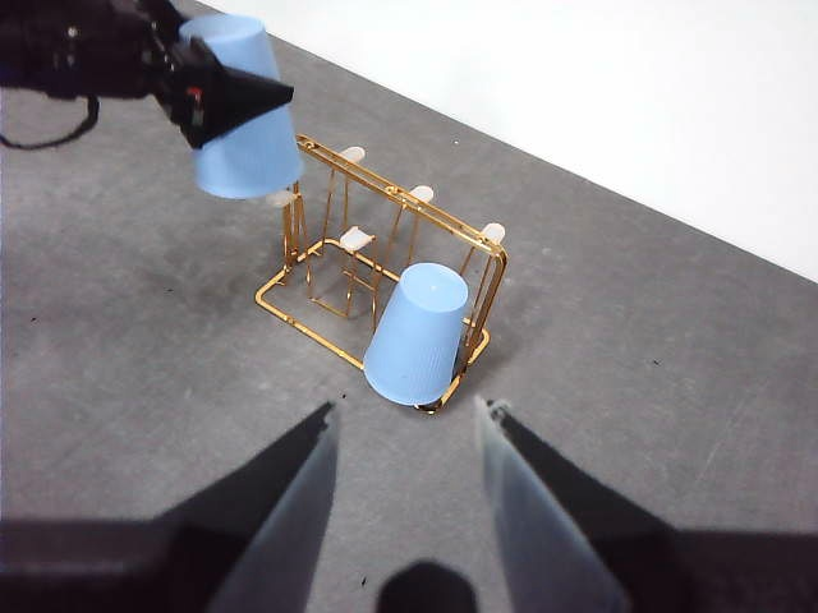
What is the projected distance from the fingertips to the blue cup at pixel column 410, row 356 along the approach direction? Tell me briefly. 303 mm more.
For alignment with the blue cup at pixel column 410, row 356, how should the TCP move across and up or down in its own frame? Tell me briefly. The gripper should go 6 mm left and 135 mm down.
